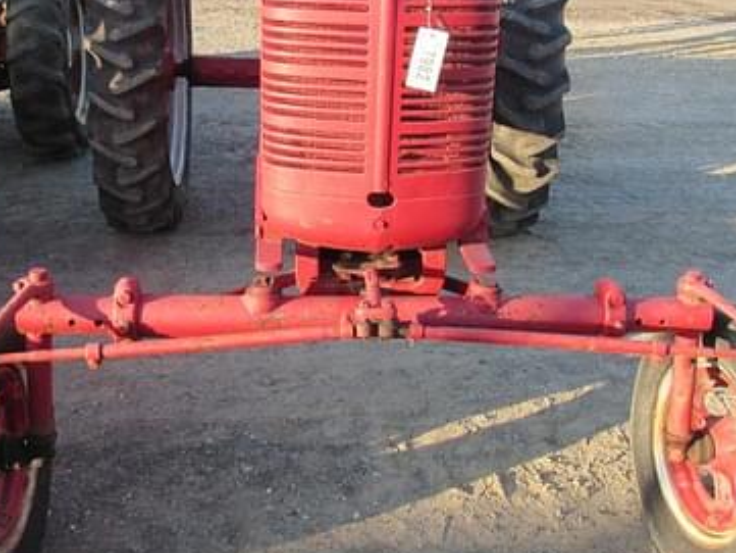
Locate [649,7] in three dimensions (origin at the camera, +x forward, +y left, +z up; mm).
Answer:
(15847, -4239, 4057)

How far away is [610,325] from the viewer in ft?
8.74

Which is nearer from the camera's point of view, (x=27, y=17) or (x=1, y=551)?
(x=1, y=551)

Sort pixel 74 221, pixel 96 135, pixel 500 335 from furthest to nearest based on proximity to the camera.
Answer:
pixel 74 221 → pixel 96 135 → pixel 500 335

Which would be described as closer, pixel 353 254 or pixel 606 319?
pixel 606 319

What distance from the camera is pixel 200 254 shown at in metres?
5.02

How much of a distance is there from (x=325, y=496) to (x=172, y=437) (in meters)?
0.61

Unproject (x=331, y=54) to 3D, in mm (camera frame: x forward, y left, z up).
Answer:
(2777, 97, 587)

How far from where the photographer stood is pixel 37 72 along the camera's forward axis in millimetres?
5684

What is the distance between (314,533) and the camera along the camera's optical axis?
10.0 feet

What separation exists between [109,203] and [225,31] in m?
7.52

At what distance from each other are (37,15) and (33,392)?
10.9 feet

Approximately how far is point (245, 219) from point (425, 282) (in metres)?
2.55

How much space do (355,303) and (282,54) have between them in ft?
2.34

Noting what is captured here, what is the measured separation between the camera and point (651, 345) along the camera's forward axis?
8.81ft

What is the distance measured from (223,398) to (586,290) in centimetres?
184

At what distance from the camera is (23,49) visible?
5.60m

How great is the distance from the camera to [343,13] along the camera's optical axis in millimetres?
2733

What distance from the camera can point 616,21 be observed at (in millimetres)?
14185

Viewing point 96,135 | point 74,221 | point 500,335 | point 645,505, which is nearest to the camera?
point 500,335

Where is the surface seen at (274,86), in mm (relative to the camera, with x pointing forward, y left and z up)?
(2892, 258, 521)

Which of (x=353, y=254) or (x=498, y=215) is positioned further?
(x=498, y=215)

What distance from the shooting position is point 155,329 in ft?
8.68
